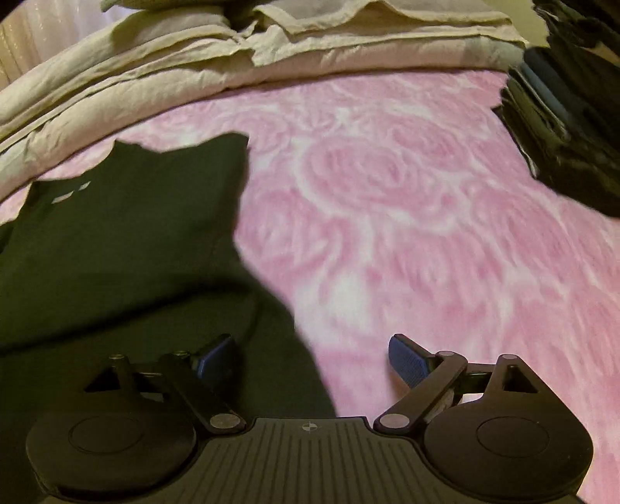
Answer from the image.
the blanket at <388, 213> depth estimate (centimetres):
20.5
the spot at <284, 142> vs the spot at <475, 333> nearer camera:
spot at <475, 333>
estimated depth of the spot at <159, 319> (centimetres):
16.4
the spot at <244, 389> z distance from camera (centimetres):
14.2
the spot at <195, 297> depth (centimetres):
17.2
